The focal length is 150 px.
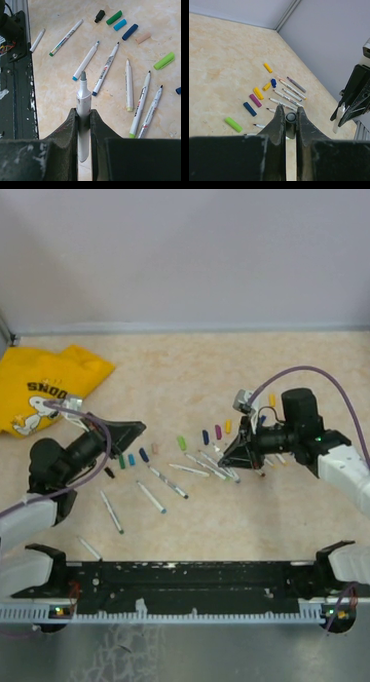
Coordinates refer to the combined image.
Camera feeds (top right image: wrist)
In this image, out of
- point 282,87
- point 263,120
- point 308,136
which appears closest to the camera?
point 308,136

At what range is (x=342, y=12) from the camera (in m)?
0.708

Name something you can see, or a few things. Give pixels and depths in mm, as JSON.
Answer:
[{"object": "grey pen cap", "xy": [290, 118], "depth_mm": 110}, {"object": "bare pens", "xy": [290, 92], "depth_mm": 537}]

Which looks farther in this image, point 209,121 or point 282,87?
point 282,87

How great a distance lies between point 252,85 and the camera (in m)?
0.452

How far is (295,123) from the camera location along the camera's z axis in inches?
4.12

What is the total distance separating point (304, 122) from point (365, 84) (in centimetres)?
24.2

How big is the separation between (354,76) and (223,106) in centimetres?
29.7

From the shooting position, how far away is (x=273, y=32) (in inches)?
33.04

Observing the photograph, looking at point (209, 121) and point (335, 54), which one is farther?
point (335, 54)

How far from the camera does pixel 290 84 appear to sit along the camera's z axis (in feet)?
1.926

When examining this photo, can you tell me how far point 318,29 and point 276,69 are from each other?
15.12 inches

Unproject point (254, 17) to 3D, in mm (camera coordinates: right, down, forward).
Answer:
(-122, -365, 742)

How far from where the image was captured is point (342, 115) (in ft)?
0.932

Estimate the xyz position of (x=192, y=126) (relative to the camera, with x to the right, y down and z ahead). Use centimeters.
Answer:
(-16.1, 6.7, 28.4)

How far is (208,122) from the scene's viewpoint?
0.306 meters

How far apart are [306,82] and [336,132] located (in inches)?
15.38

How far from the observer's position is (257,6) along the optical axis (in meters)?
0.694
